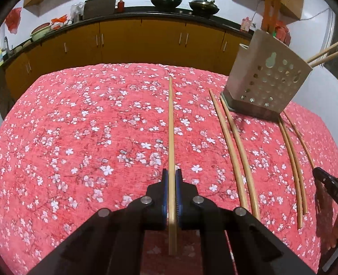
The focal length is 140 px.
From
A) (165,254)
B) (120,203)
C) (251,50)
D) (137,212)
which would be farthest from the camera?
(251,50)

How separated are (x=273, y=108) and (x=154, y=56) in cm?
121.0

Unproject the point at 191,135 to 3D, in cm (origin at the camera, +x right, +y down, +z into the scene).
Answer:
(2.7, -0.3, 16.7)

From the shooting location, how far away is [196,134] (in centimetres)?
16.8

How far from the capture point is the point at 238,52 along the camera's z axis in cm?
16.5

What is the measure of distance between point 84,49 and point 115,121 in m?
1.347

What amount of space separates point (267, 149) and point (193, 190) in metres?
0.158

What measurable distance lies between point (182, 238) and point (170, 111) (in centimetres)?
15.5

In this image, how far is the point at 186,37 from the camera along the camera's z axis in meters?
0.986

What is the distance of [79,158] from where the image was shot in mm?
127

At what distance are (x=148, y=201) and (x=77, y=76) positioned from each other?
0.308 metres

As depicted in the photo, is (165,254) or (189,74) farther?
(189,74)

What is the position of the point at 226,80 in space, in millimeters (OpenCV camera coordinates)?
(134, -135, 284)

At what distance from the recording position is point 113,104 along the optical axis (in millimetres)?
186

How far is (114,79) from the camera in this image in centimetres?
23.1

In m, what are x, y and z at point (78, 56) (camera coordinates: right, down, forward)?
(-0.909, -0.809, 0.970)

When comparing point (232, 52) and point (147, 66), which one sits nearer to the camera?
point (147, 66)

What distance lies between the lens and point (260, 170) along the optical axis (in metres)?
0.145

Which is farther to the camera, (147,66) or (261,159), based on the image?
(147,66)

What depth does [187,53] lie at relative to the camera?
1.116 meters

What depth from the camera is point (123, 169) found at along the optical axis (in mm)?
128

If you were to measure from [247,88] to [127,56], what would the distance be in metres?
1.259

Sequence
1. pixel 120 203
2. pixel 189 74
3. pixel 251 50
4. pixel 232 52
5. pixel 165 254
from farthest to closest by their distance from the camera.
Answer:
pixel 232 52
pixel 189 74
pixel 251 50
pixel 120 203
pixel 165 254
